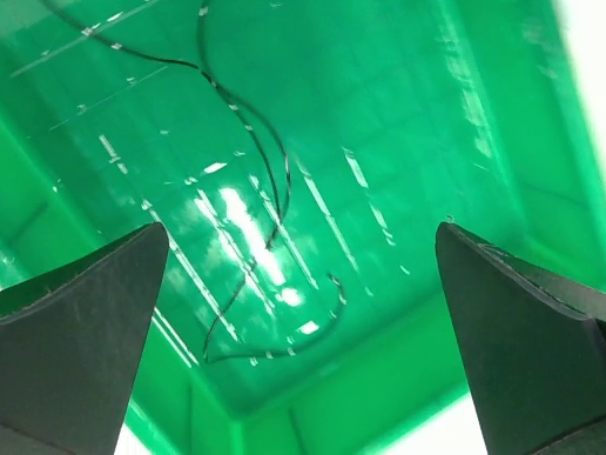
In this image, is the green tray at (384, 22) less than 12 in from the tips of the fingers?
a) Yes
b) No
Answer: a) Yes
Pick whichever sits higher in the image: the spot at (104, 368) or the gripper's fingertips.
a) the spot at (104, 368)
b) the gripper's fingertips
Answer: b) the gripper's fingertips
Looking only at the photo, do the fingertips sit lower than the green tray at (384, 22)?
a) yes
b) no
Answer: a) yes
